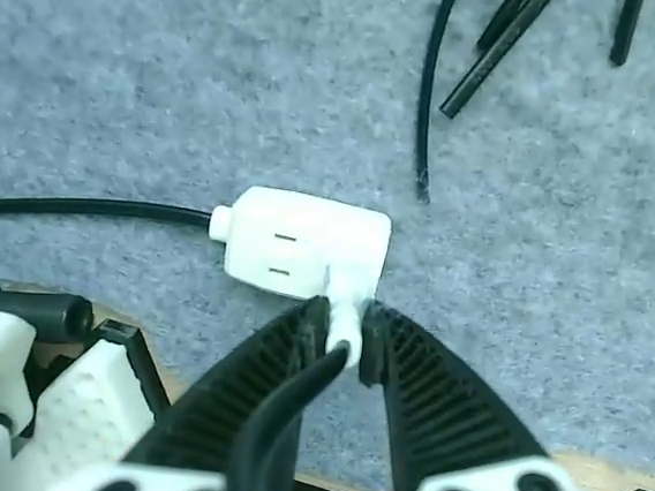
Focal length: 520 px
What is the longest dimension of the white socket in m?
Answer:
Estimated 0.058 m.
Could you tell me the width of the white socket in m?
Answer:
Around 0.033 m across.
